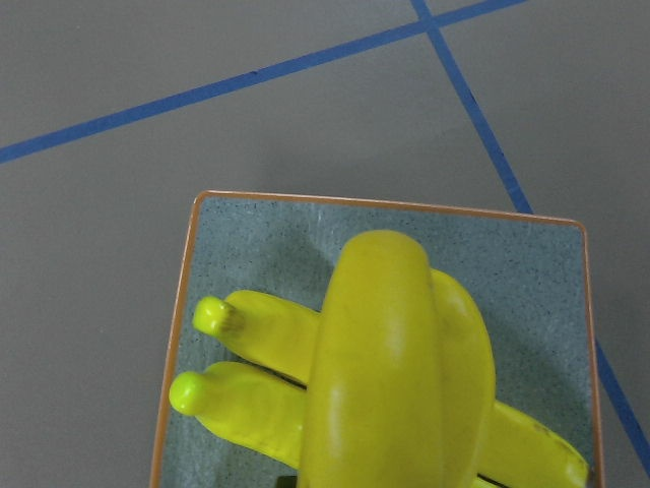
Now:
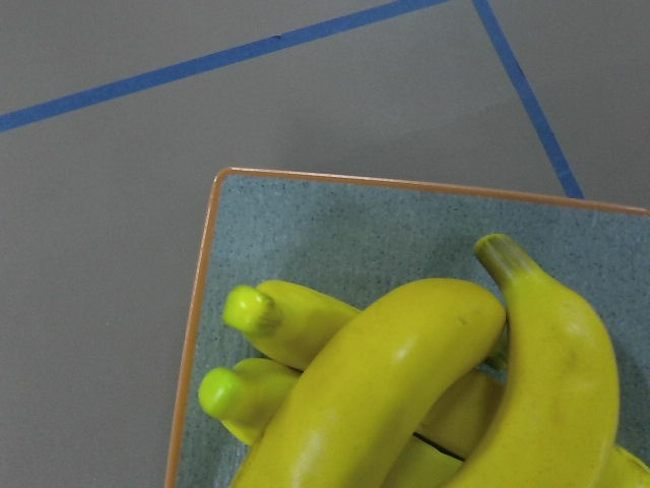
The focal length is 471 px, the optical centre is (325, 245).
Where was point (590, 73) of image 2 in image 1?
[536, 99]
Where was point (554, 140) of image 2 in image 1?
[503, 160]
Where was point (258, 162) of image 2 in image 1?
[237, 184]
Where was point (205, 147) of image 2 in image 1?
[190, 172]
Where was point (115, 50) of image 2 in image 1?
[108, 86]
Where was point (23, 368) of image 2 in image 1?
[26, 373]
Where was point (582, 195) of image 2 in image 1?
[530, 208]
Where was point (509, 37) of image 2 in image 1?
[462, 68]
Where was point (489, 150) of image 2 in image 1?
[445, 170]
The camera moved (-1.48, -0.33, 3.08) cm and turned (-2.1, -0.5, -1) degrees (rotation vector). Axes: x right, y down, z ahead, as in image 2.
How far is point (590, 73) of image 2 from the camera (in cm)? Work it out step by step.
In image 1: (536, 99)
Lens distortion: small
With the camera's turn undone = (536, 99) rotated by (2.1, 0.5, 1) degrees = (546, 83)
Parallax in x = 546 - 590 = -44 px
Pixels from centre = 546 - 325 = 221 px
Depth = (focal length * move right - pixels from centre * move ahead) / parallax = (471 * (-1.48) - 221 * 3.08) / (-44) = (-697.08 - 680.68) / (-44) = -1377.76 / (-44) = 31.3 cm
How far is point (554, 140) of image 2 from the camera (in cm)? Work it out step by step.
In image 1: (503, 160)
Lens distortion: small
With the camera's turn undone = (503, 160) rotated by (2.1, 0.5, 1) degrees = (511, 145)
Parallax in x = 511 - 554 = -43 px
Pixels from centre = 511 - 325 = 186 px
Depth = (focal length * move right - pixels from centre * move ahead) / parallax = (471 * (-1.48) - 186 * 3.08) / (-43) = (-697.08 - 572.88) / (-43) = -1269.96 / (-43) = 29.5 cm
